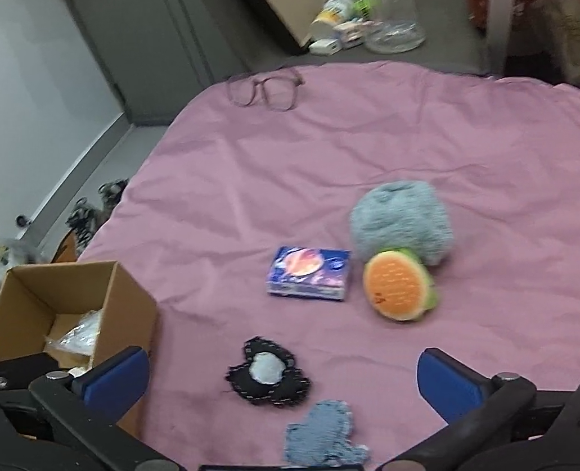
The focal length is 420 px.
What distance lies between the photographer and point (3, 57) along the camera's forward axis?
3.557 feet

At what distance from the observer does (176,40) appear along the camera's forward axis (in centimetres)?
128.4

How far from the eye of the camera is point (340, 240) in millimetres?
419

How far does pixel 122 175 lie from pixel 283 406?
4.403 ft

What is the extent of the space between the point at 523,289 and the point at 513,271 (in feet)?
0.067

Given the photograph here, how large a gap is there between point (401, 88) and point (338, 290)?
0.326 meters

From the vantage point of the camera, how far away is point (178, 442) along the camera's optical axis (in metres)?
0.325

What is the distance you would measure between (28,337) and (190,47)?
1.168 metres

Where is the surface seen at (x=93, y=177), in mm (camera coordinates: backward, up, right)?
(-1506, 229, -763)

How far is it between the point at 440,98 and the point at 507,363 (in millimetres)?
352

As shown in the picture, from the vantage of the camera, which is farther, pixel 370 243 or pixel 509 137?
pixel 509 137

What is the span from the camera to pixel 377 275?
1.092 feet

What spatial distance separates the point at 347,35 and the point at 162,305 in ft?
2.002

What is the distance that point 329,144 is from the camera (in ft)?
1.664

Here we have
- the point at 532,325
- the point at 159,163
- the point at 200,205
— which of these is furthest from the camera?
the point at 159,163

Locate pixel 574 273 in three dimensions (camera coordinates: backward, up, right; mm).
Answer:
(-310, -32, 253)

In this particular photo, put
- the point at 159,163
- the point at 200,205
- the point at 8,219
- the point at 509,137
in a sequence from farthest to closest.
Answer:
the point at 8,219
the point at 159,163
the point at 200,205
the point at 509,137

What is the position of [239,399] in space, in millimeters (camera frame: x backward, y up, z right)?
(-337, -140, -42)

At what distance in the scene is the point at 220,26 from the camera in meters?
0.704

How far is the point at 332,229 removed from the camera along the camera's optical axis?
43.0cm

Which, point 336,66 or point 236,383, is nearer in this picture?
point 236,383

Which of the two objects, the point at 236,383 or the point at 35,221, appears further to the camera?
the point at 35,221

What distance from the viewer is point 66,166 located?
4.694ft
